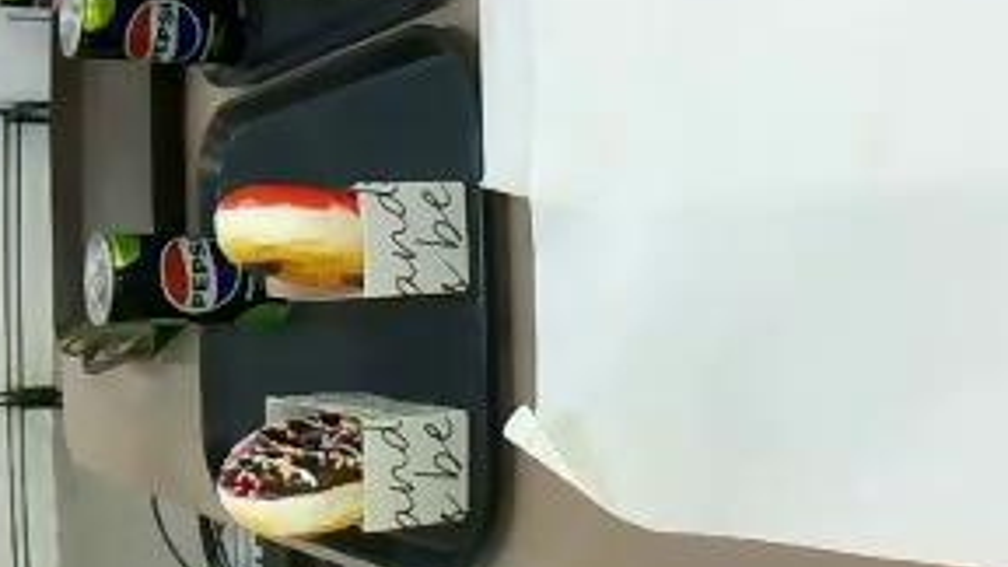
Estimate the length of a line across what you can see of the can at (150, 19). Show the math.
Actual size ≈ 11.8 cm
Edges: (53, 14), (242, 25)
Size in the image = sqrt((242 - 53)^2 + (25 - 14)^2) = 189 px
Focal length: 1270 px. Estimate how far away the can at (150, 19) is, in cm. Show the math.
Depth = focal length * actual size / size in the image = 1270 * 11.8 / 189 = 79.3 cm
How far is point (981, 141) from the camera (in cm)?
33.2
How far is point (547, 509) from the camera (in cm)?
53.5
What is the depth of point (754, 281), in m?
0.41
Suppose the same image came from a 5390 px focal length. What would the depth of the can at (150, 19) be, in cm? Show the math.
Depth = focal length * actual size / size in the image = 5390 * 11.8 / 189 = 336.5 cm
